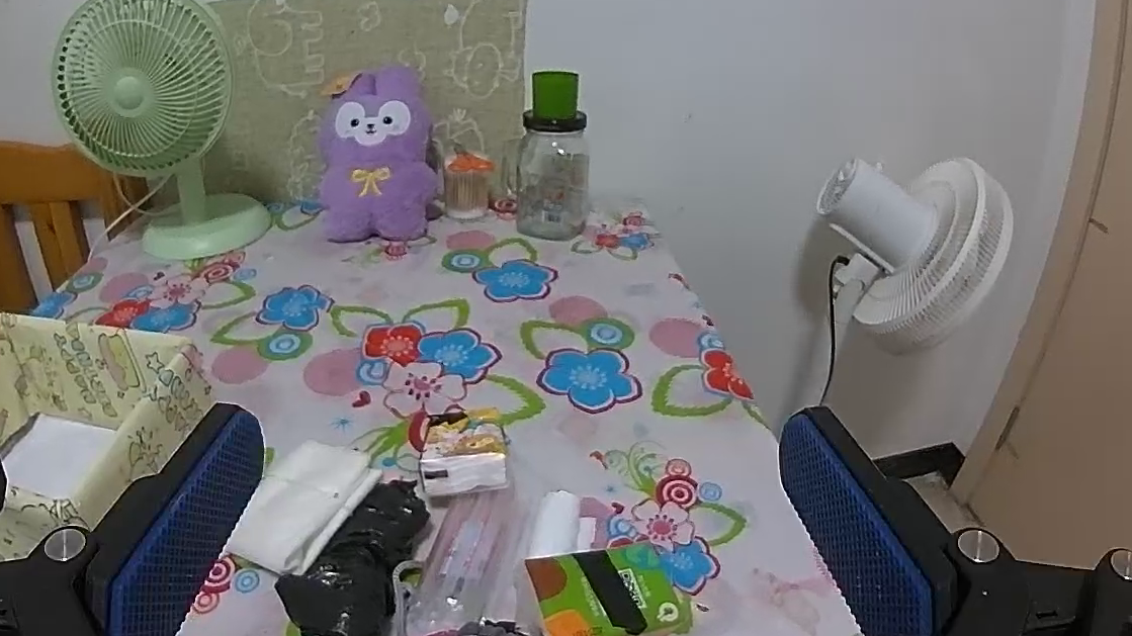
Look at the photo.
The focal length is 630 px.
Would the white floor fan at column 926, row 249 be cut away before the middle if you cropped the photo bit by bit from its left side?
A: yes B: no
-> B
If the purple plush were pulled directly toward the green desk fan at column 150, row 116, would it move to the right or left in the image?
A: left B: right
-> A
Sweeping the green-orange packet at column 605, row 591 closer to the white floor fan at column 926, row 249: fingers go on which side of the green-orange packet at column 605, row 591, right or left, in the camera view?
A: left B: right
-> A
Cutting the photo along a vertical line between the green-orange packet at column 605, row 591 and the purple plush, which half, right or left, would the purple plush end up in?
A: left B: right
-> A
A cursor meant for the green lid was placed on the green desk fan at column 150, row 116 by mistake. Which direction, as seen in this photo, corrects it: right or left?
A: right B: left
-> A
